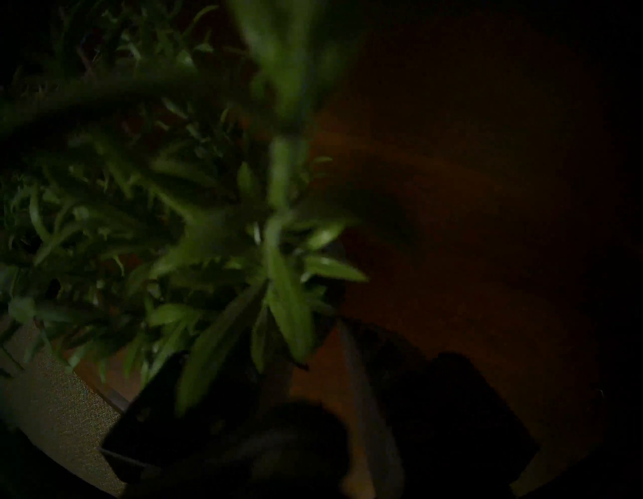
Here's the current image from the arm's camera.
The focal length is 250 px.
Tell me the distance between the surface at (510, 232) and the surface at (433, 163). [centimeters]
Approximately 9 cm.
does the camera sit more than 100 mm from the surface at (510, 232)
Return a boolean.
True
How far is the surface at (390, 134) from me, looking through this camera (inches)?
Approximately 9 in.
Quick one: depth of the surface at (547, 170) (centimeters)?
Approximately 18 cm.
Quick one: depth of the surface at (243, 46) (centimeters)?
Approximately 19 cm.
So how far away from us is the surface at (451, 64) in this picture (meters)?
Approximately 0.15 m.
